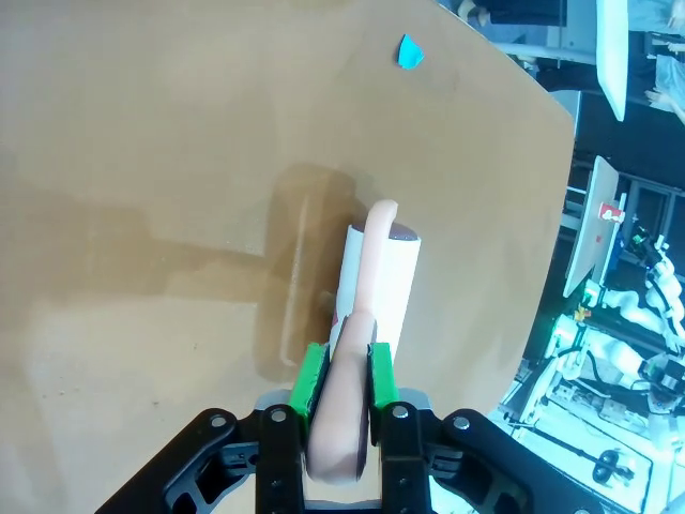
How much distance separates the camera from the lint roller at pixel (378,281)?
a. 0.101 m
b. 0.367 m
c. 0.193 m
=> c.
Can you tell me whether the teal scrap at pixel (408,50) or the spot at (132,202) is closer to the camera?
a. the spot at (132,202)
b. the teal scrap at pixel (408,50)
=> a.
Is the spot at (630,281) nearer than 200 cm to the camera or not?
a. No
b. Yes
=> a.
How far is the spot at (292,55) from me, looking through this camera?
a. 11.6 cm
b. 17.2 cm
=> b.
